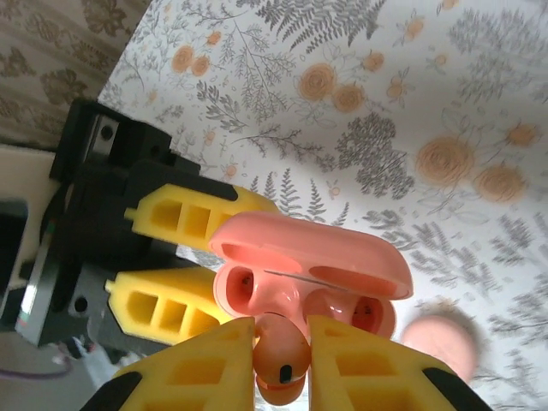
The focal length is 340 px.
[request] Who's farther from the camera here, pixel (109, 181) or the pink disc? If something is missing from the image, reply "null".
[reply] the pink disc
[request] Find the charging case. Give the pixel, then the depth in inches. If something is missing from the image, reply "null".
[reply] (325, 257), 3 in
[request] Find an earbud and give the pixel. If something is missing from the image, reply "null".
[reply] (278, 342)
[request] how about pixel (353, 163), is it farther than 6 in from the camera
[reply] yes
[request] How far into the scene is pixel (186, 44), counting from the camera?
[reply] about 18 in
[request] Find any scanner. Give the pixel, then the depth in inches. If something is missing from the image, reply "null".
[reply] null
